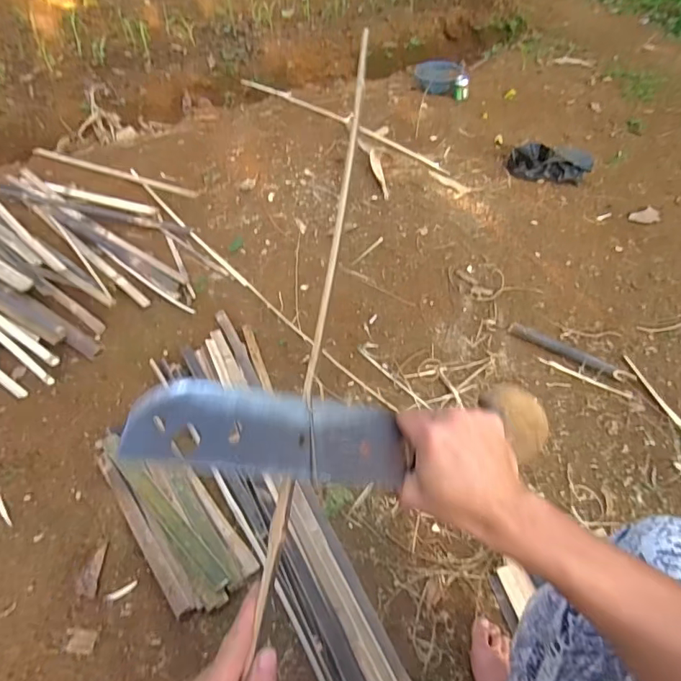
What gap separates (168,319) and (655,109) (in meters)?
2.381

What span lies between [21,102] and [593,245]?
8.423 feet

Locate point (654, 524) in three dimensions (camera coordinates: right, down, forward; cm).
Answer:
(29.9, 17.5, 45.1)

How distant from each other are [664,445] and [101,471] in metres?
1.240

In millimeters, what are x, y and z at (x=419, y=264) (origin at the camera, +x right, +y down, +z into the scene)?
(247, -238, 1484)

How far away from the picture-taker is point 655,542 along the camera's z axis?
430 mm

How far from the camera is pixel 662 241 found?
159.4 cm

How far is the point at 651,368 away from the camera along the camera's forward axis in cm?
123.1

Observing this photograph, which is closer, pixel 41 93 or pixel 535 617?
pixel 535 617

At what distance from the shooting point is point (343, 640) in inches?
29.86

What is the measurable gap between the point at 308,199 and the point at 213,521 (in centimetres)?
118.9

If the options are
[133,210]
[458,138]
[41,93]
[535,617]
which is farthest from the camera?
[41,93]

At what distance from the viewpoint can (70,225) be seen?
1523 millimetres

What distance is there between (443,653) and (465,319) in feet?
2.692

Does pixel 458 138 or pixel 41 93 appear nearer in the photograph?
pixel 458 138

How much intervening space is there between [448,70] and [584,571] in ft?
8.774

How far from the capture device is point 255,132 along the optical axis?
200.7 cm

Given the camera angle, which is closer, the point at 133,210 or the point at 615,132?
the point at 133,210

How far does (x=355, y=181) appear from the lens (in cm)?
179.9

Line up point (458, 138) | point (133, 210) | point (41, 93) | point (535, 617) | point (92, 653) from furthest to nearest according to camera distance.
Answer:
1. point (41, 93)
2. point (458, 138)
3. point (133, 210)
4. point (92, 653)
5. point (535, 617)

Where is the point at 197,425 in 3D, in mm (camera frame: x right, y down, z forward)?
(-104, 62, 344)

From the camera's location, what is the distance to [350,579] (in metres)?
0.845

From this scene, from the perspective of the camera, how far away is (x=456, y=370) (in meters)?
1.208
